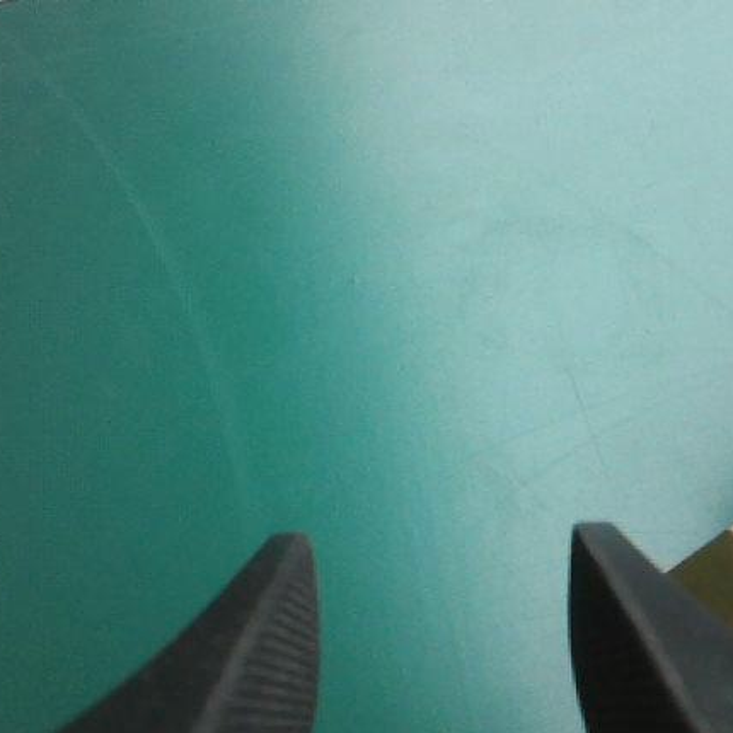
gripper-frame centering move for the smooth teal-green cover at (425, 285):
left by 2 mm, down by 35 mm
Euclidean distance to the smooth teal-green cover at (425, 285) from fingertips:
294 mm
